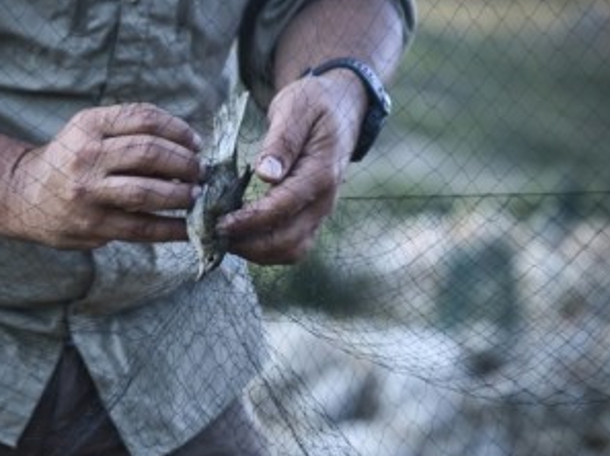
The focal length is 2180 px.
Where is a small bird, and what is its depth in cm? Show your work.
Position in the image: (218, 185)
Opposite edges: (198, 280), (237, 95)
Apparent size = sqrt((237 - 198)^2 + (280 - 95)^2) = 189 px
Actual size ≈ 11.4 cm
Depth = focal length * actual size / apparent size = 2180 * 11.4 / 189 = 131.5 cm
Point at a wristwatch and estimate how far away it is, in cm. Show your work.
Position in the image: (372, 99)
Opposite edges: (346, 58), (376, 138)
Apparent size = sqrt((376 - 346)^2 + (138 - 58)^2) = 85 px
Actual size ≈ 5.8 cm
Depth = focal length * actual size / apparent size = 2180 * 5.8 / 85 = 148.8 cm
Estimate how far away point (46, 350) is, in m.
1.428
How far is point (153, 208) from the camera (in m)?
1.279
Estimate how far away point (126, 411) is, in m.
1.437
